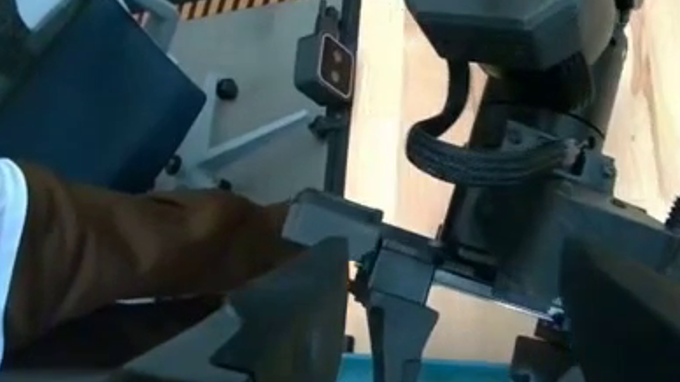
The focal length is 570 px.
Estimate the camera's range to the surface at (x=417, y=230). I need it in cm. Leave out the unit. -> 41.5
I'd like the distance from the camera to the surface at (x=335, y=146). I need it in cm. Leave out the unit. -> 47.5
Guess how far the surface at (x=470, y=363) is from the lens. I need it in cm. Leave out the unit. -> 33.9
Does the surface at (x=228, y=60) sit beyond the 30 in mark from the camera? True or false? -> True
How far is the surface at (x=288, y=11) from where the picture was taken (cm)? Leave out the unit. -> 177.0
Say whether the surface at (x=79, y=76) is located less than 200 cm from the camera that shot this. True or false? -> True
